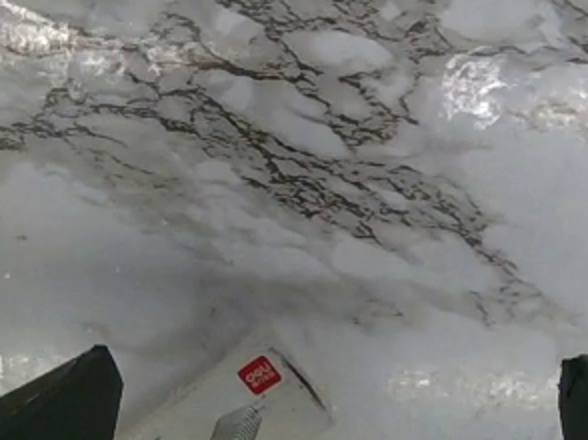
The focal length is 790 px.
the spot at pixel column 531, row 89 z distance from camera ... 208 mm.
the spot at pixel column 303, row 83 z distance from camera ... 203 mm.
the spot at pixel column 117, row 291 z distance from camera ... 206 mm.
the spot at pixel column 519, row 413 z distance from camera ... 221 mm.
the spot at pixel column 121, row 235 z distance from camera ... 204 mm.
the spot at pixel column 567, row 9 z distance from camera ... 206 mm.
